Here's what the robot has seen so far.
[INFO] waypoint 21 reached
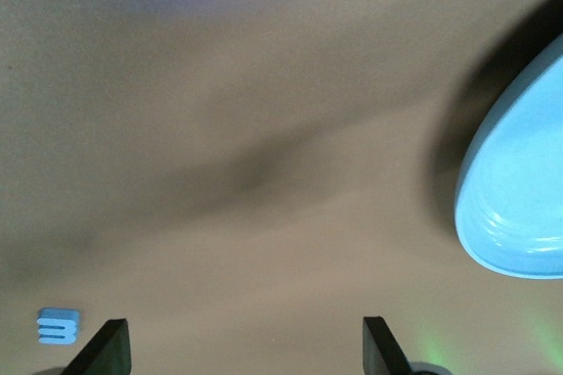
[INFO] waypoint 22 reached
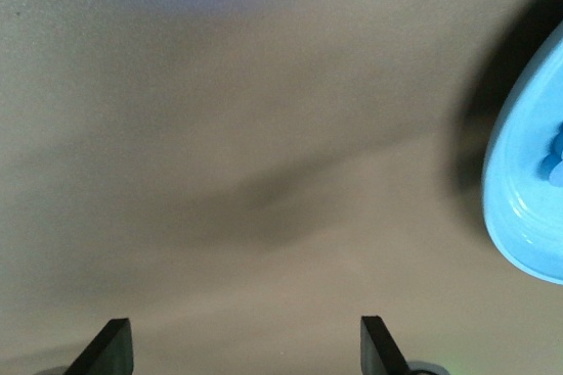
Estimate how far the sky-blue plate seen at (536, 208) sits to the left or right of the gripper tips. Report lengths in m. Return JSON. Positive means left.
{"left_m": -0.148}

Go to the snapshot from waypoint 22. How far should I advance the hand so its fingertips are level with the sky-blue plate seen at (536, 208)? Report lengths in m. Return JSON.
{"answer_m": 0.044}

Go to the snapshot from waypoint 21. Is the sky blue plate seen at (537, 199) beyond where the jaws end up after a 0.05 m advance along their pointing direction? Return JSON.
{"answer": true}

